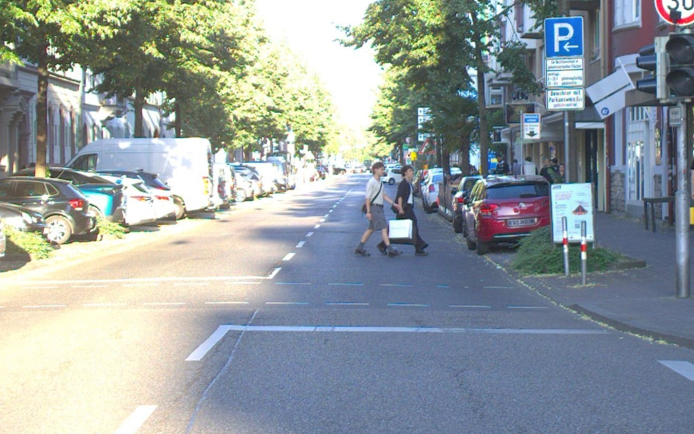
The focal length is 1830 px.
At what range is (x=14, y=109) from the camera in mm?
62856

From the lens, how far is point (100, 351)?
50.8ft

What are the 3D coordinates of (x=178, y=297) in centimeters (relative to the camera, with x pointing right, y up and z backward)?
(-205, -98, -2243)

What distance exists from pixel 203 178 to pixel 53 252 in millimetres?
25676

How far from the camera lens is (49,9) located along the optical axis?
35889mm

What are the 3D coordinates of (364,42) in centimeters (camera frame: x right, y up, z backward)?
(50, 493, -5221)

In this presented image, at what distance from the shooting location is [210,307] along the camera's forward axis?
20225 mm

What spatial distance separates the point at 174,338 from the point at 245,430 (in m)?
6.07

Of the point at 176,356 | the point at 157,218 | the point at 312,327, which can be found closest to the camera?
the point at 176,356

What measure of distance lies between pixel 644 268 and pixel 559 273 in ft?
4.15

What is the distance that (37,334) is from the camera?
17246 mm

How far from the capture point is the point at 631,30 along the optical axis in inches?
1918

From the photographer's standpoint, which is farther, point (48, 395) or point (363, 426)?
point (48, 395)

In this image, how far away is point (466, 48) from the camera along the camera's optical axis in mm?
52449

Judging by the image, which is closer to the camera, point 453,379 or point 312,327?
point 453,379

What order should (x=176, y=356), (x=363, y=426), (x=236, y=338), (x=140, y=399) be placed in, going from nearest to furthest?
(x=363, y=426) → (x=140, y=399) → (x=176, y=356) → (x=236, y=338)

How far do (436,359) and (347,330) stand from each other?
2.87 metres

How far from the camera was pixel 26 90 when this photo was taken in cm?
6044

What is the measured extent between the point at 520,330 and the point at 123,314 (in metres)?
4.28

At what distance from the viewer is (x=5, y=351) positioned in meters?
15.7

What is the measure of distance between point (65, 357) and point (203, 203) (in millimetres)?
43619

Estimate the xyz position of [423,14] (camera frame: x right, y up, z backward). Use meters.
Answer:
(2.31, 6.09, -55.35)

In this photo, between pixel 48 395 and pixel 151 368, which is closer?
pixel 48 395
